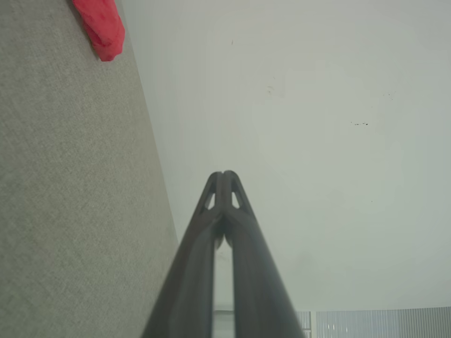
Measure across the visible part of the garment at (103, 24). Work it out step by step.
Physical size ~ 3.3 cm
Endpoints: (86, 32), (120, 18)
Apparent size = sqrt((120 - 86)**2 + (32 - 18)**2) = 37 px
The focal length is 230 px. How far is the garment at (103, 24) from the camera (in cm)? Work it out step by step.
Distance from the camera = focal length * physical size / apparent size = 230 * 3.3 / 37 = 20.5 cm
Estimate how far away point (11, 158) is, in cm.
13.4
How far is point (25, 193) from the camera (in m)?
0.143
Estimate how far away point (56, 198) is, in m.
0.169
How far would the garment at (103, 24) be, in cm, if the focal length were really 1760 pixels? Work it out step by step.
Distance from the camera = focal length * physical size / apparent size = 1760 * 3.3 / 37 = 157.0 cm
